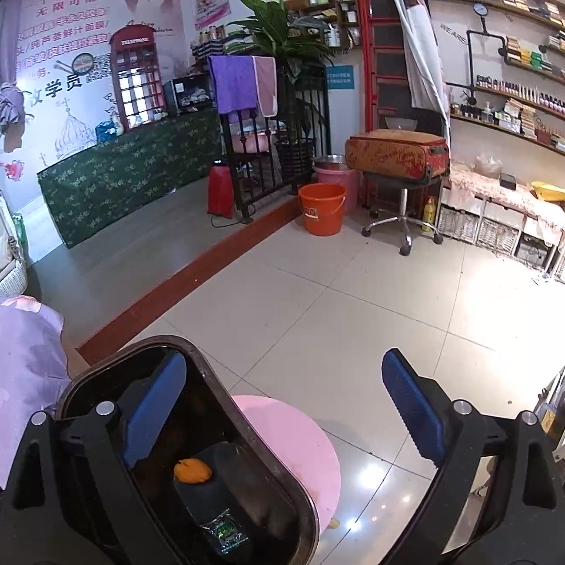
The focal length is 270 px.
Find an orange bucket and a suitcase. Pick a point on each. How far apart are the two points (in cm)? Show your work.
Orange bucket: at (321, 201), depth ≈ 143.2 cm
Suitcase: at (413, 155), depth ≈ 102.7 cm
Gap across the image ≈ 40.5 cm
Depth gap = 143.2 - 102.7 = 40.5 cm
Distance = sqrt(gap across the image^2 + depth gap^2) = sqrt(40.5^2 + 40.5^2) = 57.3 cm
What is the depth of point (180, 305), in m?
1.234
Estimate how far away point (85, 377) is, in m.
0.239
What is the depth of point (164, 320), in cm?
117.0
